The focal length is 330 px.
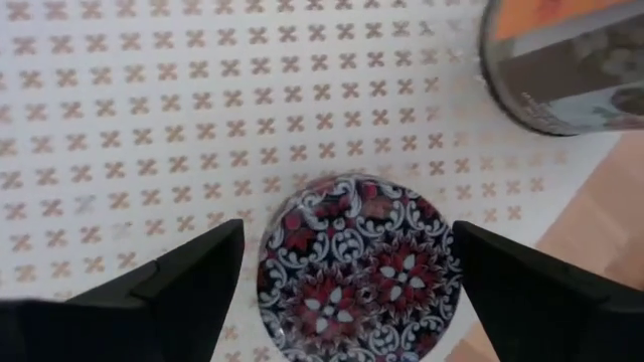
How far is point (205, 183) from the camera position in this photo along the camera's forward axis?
12.1cm

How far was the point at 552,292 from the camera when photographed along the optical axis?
0.066 m

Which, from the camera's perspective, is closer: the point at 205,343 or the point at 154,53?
the point at 205,343

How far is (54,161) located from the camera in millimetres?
114

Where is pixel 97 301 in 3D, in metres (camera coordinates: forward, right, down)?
(0.057, -0.039, 0.021)

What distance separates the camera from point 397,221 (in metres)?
0.100

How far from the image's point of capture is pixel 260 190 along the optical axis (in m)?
0.124

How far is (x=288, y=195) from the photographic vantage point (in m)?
0.125

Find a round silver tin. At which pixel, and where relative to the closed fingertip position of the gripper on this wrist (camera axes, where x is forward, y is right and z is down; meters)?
[564,60], offset (-0.011, 0.064, -0.055)

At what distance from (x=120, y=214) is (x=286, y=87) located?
7.6 centimetres

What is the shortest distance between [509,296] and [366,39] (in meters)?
0.099

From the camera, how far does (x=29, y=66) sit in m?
0.112

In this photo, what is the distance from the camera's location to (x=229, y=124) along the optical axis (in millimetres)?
121

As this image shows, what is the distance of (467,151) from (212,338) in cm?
11.4

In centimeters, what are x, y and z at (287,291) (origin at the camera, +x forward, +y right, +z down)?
(9.6, -1.0, 3.3)

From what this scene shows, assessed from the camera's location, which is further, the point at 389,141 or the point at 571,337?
the point at 389,141

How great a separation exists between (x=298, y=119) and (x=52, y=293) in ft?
0.356

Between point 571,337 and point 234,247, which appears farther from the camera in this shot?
point 234,247
